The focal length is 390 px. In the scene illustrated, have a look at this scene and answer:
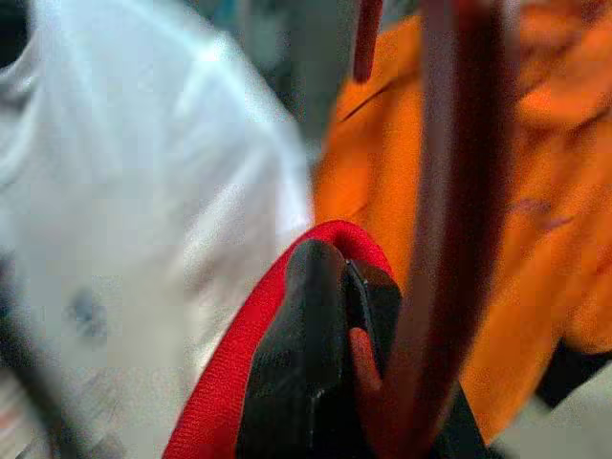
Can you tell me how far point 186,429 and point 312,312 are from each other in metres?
0.05

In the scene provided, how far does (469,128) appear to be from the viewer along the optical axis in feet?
0.18

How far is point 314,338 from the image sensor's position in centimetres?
6.0

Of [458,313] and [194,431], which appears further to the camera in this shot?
[194,431]

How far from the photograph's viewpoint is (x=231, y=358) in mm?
91

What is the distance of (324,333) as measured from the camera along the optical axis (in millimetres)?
61

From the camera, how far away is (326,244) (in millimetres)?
85

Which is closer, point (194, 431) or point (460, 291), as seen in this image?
point (460, 291)

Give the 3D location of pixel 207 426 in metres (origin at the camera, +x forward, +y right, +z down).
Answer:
(0.084, -0.022, 0.043)

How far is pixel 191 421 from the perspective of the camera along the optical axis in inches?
3.36

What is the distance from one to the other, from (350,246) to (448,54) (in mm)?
67

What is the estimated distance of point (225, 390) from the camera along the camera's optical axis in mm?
86

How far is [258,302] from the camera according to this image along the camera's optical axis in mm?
102

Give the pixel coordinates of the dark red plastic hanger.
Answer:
(449, 239)

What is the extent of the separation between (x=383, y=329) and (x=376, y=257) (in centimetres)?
4.8

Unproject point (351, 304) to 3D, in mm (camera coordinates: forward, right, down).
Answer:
(75, 8, 15)

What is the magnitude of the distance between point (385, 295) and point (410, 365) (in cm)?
1.5
